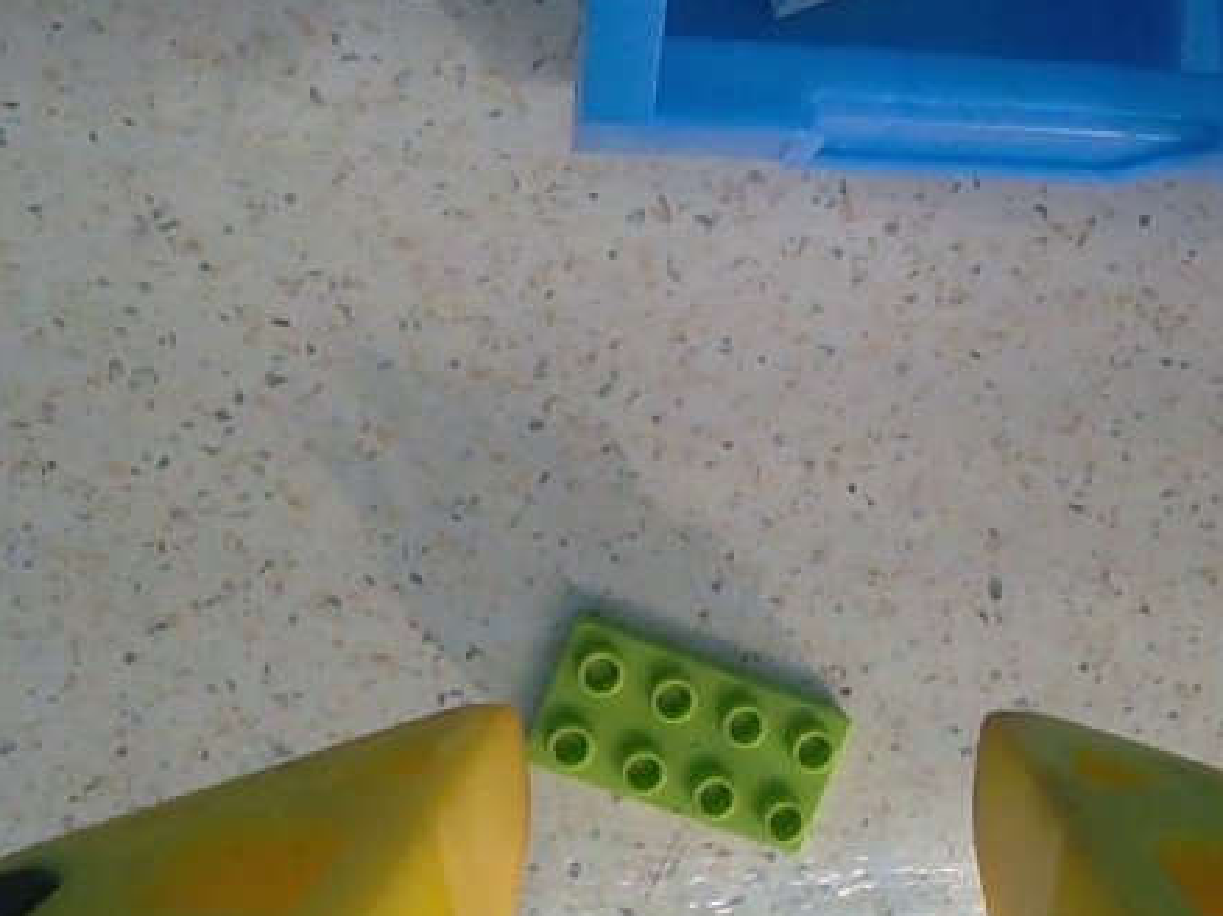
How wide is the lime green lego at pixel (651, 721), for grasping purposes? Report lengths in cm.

3.1 centimeters, roughly.

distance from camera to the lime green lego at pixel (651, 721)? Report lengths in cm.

Close to 22.5 centimeters.

